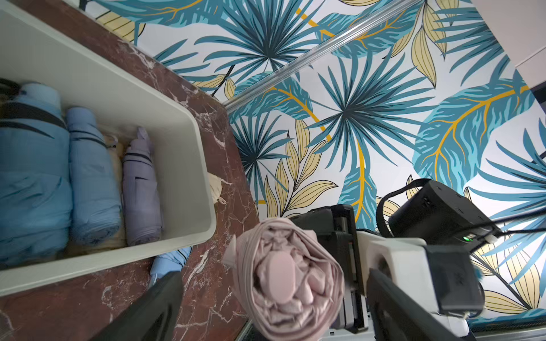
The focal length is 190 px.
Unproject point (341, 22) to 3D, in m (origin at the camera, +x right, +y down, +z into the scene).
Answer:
(0.253, -0.508, 0.704)

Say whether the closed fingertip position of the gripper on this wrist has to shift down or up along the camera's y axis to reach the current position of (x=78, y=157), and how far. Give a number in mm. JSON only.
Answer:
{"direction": "up", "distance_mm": 64}

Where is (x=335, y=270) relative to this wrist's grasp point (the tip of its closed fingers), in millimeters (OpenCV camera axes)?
(37, 4, 15)

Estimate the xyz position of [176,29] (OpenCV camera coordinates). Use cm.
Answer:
(-25.8, -35.4, 51.3)

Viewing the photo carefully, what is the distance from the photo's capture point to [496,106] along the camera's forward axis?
1.940 ft

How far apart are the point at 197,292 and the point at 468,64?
3.297 ft

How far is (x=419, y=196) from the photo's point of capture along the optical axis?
0.651 feet

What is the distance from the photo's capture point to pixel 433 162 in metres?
0.63

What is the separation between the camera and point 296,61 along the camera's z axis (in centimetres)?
80.1

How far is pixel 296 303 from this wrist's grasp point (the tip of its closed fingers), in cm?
1.8

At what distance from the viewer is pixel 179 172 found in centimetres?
33.7

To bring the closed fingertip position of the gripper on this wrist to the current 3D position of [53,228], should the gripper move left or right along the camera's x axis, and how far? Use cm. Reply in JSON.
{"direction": "left", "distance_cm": 20.5}

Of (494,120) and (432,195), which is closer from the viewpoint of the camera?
(432,195)

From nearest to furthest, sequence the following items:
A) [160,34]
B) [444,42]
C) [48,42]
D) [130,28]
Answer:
[48,42] < [130,28] < [160,34] < [444,42]

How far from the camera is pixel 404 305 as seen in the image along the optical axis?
7.0 cm

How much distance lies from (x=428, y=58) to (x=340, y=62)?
11.48 inches

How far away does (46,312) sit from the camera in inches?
8.47

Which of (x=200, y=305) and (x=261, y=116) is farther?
(x=261, y=116)

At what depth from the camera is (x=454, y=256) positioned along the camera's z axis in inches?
4.05

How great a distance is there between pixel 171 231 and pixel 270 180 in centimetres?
53.3

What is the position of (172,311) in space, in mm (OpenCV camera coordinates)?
(-45, 60, 86)

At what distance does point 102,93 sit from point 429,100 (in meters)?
0.87

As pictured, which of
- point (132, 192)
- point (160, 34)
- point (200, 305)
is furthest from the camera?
point (160, 34)

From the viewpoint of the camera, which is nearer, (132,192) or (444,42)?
(132,192)

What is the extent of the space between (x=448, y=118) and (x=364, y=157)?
278 millimetres

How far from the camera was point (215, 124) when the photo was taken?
28.38 inches

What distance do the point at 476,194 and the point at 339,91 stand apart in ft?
1.78
